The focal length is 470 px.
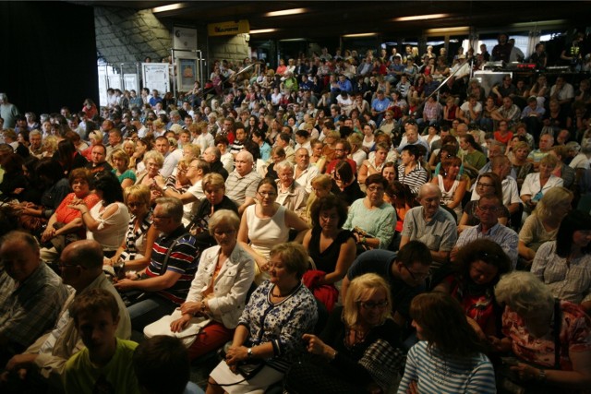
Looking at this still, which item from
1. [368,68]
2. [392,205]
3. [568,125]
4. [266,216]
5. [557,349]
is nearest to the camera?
[557,349]

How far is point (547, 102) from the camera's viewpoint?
30.2 feet

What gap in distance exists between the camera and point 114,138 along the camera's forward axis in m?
7.39

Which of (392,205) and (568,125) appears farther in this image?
(568,125)

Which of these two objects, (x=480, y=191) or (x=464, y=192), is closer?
(x=480, y=191)

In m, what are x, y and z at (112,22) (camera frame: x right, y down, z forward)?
(-6.17, -5.87, 15.93)

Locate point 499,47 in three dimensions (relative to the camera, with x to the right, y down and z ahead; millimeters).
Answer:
(5122, -3763, 11914)

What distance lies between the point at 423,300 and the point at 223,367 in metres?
1.11

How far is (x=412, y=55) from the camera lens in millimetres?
15195

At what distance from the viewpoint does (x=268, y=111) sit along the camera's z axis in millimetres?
11766

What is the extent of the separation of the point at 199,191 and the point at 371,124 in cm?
509

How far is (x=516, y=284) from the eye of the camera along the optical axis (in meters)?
2.12

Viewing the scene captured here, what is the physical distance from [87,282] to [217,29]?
15.9 meters

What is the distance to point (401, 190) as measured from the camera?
13.9ft

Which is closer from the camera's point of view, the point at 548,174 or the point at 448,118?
the point at 548,174

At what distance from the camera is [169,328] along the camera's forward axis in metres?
2.68

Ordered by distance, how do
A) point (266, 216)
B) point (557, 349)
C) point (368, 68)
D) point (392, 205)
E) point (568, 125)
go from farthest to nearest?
point (368, 68) > point (568, 125) > point (392, 205) > point (266, 216) > point (557, 349)

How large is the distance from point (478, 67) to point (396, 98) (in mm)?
2547

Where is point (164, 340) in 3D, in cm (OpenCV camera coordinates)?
(-47, 52, 171)

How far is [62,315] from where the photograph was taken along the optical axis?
2.45 metres

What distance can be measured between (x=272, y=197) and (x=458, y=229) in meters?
1.64

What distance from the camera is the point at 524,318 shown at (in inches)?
84.7

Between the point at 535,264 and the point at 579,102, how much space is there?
21.4ft
